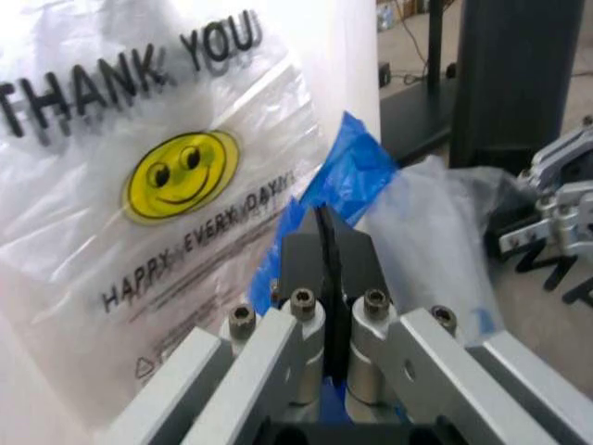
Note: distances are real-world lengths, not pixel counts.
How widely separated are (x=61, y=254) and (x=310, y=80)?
1.295 feet

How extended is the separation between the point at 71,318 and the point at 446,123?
3.869 feet

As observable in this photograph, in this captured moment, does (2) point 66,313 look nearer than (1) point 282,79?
Yes

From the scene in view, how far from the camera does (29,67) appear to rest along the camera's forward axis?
233 millimetres

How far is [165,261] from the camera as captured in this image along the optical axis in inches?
12.66

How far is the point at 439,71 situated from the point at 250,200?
4.516 ft

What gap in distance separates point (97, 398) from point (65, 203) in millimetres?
141

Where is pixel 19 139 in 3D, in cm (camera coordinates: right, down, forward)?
(-21.5, -5.0, 23.3)

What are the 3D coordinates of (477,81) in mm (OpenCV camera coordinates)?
(405, -238, 659)

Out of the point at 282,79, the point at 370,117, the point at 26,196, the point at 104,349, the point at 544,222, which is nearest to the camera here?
the point at 544,222

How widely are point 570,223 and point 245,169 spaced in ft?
0.96

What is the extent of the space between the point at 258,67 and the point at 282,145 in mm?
73

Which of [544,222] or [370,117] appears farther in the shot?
[370,117]

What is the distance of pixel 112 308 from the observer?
0.29 meters

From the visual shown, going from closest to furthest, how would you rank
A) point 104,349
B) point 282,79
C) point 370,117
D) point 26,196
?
1. point 26,196
2. point 104,349
3. point 282,79
4. point 370,117

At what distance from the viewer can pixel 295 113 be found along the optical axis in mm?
375

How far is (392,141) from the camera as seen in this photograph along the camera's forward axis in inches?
43.02

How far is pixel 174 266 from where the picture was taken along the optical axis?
329 mm

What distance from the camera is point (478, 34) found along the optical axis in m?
0.63

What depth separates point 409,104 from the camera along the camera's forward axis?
131.2cm

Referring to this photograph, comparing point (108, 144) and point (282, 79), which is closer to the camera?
point (108, 144)

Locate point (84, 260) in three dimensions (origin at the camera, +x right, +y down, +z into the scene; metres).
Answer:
(-0.191, 0.024, 0.271)

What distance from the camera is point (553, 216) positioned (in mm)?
187
